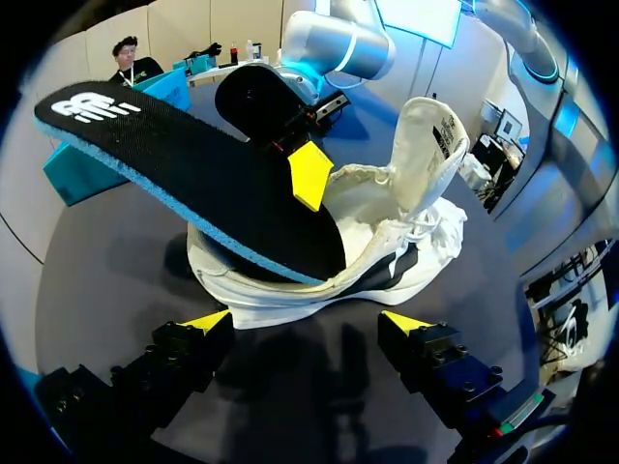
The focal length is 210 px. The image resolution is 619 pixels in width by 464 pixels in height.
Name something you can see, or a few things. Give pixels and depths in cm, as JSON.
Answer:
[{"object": "shoe", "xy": [406, 222], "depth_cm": 11.6}]

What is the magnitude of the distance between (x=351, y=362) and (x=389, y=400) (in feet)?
0.197

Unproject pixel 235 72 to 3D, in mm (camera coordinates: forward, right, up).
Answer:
(127, -63, 142)

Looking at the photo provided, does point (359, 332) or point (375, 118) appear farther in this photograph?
point (375, 118)

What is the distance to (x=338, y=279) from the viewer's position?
0.118m

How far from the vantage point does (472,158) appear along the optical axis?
1.606m

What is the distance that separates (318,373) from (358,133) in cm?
42.4

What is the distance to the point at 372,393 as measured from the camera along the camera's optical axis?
0.142 metres

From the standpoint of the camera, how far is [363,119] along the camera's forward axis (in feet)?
1.432

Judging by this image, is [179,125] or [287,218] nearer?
[179,125]

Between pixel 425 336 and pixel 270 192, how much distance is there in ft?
0.334

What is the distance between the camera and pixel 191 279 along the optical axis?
19.0cm

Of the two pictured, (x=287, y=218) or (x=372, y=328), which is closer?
(x=287, y=218)

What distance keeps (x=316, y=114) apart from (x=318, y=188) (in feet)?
0.272

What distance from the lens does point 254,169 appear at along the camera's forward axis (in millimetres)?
103

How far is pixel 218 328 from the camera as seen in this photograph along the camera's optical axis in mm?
87

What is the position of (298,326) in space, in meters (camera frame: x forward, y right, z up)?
(0.176, -0.008, -0.082)

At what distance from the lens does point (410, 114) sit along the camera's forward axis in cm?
10.7
